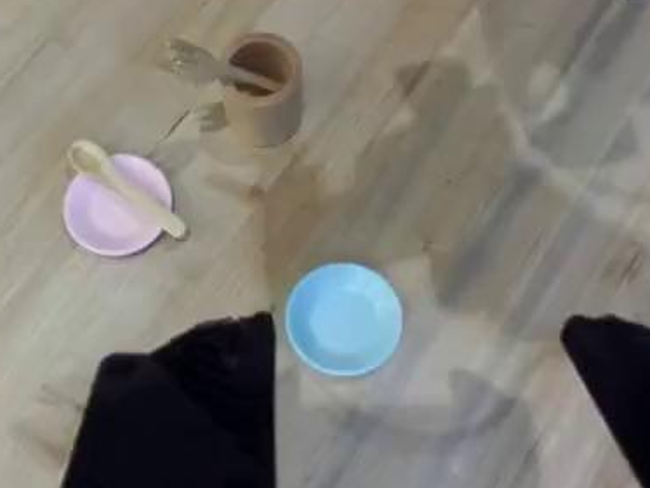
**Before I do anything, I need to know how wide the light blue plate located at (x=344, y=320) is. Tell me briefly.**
Roughly 3.1 inches.

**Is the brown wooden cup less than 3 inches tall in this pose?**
yes

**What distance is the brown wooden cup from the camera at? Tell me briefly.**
17.4 inches, roughly.

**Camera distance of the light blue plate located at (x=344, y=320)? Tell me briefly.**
Somewhere near 17.2 inches.

